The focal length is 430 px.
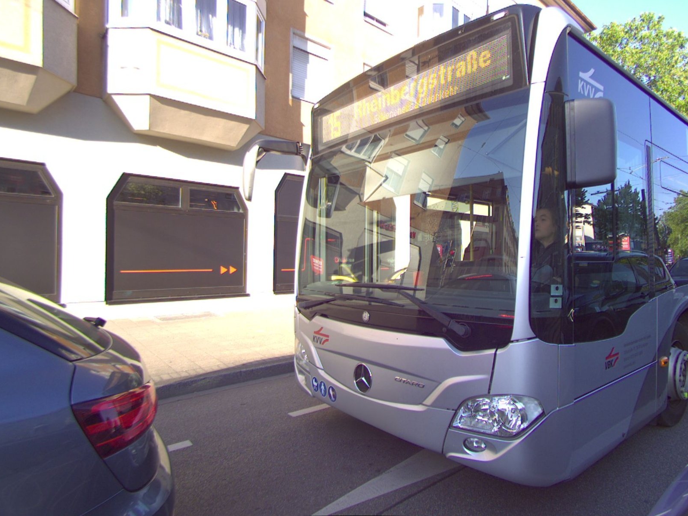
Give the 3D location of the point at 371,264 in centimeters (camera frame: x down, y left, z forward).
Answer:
(7, -30, 470)

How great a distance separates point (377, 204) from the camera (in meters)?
4.81

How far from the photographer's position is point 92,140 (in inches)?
317

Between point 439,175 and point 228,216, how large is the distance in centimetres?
766

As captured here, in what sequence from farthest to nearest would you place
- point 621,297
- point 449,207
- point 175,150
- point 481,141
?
point 175,150 > point 449,207 > point 621,297 > point 481,141

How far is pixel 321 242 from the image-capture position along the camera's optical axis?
417 cm

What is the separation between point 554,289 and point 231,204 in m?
8.79

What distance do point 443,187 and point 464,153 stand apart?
1.21 ft

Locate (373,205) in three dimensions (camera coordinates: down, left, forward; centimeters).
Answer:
(-57, -33, 476)

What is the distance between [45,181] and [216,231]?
3223mm

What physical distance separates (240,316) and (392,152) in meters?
6.41

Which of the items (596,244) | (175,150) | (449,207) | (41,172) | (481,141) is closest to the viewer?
(481,141)

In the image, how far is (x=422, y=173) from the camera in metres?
3.07

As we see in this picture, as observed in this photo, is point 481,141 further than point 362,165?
No

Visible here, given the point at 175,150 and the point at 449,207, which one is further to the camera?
the point at 175,150

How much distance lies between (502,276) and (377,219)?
2.52 m

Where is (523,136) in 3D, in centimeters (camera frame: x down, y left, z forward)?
(-67, -104, 243)

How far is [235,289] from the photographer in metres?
10.0

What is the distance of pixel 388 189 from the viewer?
131 inches

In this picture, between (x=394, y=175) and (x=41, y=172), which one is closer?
(x=394, y=175)

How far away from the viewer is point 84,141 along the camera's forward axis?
26.2 ft

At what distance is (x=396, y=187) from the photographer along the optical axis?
3.30 meters

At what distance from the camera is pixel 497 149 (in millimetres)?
2606
